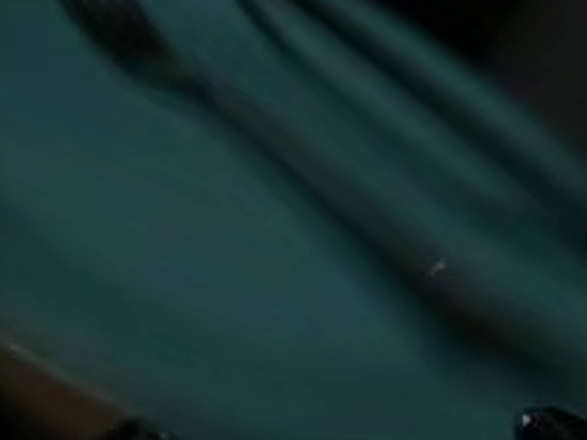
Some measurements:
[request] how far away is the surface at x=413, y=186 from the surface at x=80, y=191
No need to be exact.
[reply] 10 cm.
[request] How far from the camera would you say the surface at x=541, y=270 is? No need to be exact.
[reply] 20 cm.
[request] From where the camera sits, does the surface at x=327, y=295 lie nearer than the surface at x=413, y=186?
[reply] Yep.
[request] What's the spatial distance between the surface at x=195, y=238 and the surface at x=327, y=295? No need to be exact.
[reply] 3 cm.
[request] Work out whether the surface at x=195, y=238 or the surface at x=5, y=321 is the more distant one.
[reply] The surface at x=195, y=238.
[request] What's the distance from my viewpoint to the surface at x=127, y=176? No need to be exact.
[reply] 18 cm.
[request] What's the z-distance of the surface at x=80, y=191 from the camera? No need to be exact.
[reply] 17 cm.
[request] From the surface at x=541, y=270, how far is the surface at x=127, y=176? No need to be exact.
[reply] 10 cm.
